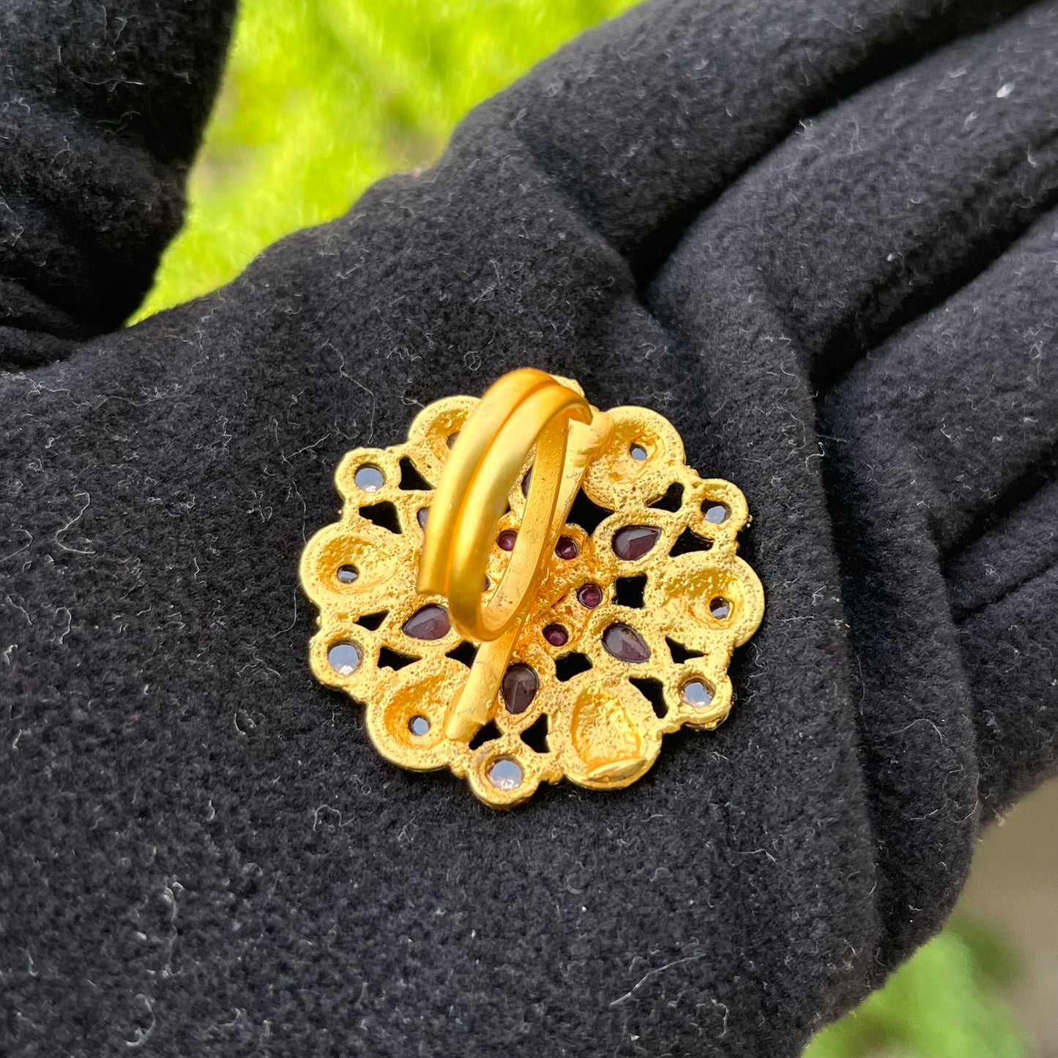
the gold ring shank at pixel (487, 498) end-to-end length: 2.0 cm.
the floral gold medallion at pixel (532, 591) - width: 3.8 cm.
